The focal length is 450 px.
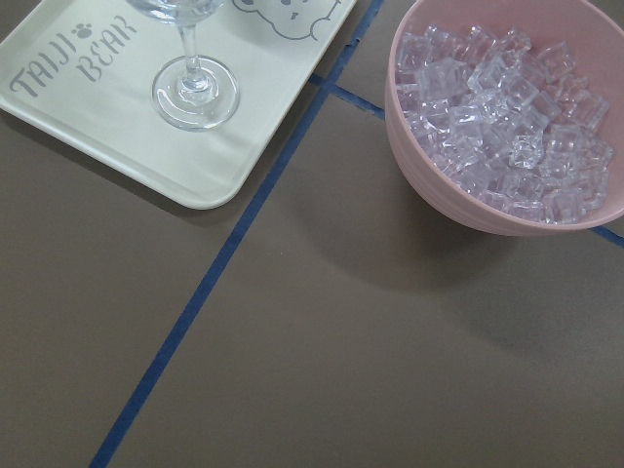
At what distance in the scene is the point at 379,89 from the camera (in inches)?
15.89

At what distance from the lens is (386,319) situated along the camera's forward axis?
1.128 ft

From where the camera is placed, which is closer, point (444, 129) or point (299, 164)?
point (444, 129)

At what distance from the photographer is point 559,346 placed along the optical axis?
0.355 meters

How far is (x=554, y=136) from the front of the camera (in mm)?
350

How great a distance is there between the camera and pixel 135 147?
357 mm

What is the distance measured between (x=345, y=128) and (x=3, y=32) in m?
0.296

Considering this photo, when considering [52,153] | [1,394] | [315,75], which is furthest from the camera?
[315,75]

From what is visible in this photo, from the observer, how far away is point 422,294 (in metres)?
0.353

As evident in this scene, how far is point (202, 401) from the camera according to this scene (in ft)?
1.018

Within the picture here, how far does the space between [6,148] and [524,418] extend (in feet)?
1.442

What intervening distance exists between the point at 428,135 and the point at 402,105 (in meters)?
0.027

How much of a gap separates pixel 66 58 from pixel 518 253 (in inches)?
15.94

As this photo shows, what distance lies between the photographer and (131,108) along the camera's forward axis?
367 mm

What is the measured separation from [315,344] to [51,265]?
198mm

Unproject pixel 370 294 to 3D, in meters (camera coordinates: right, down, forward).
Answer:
(0.045, 0.045, 0.347)

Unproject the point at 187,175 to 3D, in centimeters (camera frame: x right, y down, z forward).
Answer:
(-9.8, -4.8, 35.6)

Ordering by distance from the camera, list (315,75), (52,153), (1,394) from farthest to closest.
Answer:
1. (315,75)
2. (52,153)
3. (1,394)

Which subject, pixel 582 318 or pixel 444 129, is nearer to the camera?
pixel 444 129

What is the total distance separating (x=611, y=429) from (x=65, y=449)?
1.278 feet

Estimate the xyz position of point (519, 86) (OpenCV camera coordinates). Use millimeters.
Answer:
(158, -115, 347)

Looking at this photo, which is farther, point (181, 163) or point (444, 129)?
point (181, 163)

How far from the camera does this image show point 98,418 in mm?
299
